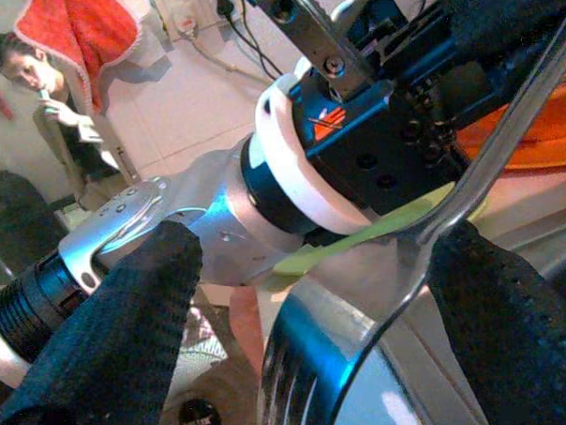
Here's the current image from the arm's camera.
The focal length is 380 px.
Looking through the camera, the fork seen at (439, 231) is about 91 mm away.
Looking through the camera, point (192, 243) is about 96 mm away.
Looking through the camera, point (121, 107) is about 758 mm away.
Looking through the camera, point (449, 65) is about 96 mm away.
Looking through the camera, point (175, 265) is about 84 mm away.
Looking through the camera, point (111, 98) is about 748 mm away.
